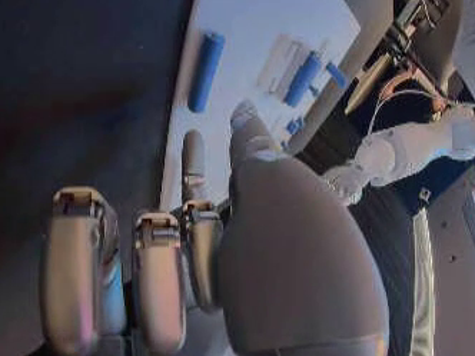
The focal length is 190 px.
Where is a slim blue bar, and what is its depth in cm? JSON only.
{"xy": [206, 69], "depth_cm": 11.7}
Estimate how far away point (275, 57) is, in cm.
18.3
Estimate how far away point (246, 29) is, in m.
0.13
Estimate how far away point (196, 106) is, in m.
0.14
